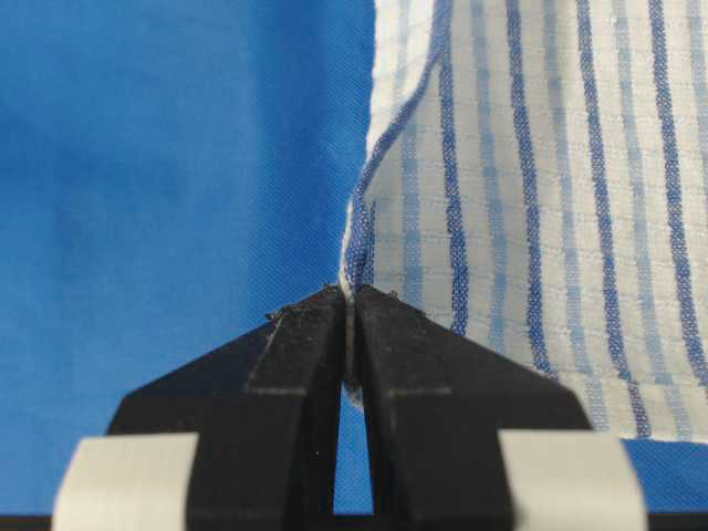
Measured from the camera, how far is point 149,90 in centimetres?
25.8

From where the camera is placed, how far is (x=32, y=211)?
26.1 cm

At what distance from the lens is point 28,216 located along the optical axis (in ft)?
0.857

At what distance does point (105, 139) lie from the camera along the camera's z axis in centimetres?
25.9

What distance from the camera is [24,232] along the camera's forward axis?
0.261 meters

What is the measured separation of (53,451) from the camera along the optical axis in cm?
24.3
